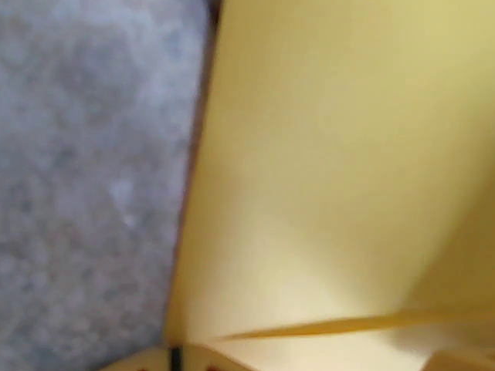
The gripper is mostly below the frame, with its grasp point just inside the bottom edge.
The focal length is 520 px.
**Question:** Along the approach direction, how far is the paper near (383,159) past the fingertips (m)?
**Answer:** 0.013 meters.

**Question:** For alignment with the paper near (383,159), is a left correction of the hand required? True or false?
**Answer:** False.

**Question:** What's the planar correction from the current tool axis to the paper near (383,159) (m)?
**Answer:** 0.045 meters to the right and 0.034 meters up.

